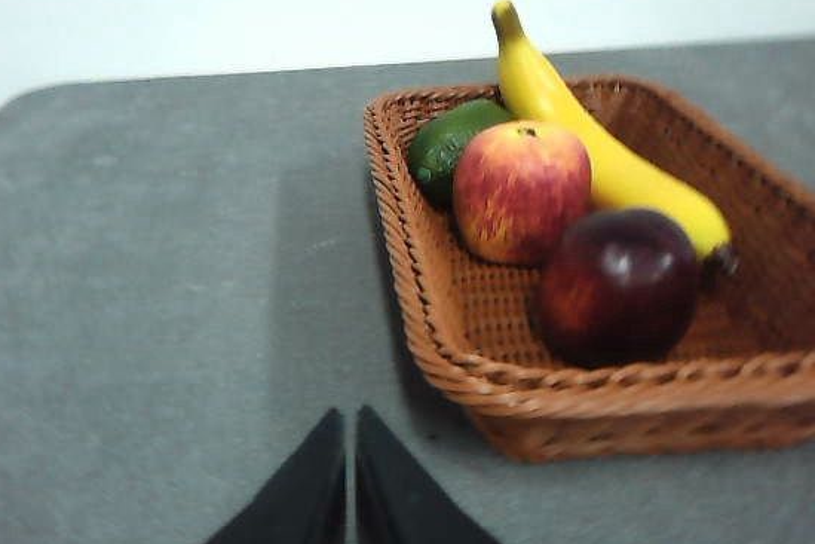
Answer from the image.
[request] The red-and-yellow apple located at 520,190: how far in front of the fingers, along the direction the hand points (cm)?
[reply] 21.0 cm
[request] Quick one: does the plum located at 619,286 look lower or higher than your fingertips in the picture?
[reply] higher
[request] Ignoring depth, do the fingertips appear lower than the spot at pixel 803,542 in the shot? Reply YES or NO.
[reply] NO
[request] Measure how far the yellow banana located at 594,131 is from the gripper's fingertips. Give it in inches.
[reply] 12.4 in
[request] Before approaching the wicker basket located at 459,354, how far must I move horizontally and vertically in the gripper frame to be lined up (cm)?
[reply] right: 3.4 cm and down: 3.3 cm
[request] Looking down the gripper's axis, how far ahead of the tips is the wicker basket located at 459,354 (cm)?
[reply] 9.0 cm
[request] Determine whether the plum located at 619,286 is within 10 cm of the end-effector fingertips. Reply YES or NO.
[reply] NO
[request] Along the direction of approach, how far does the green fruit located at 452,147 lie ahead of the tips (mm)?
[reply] 278 mm
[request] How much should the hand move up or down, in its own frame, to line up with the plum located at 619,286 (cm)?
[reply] down: 2.7 cm
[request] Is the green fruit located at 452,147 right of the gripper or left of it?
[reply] right
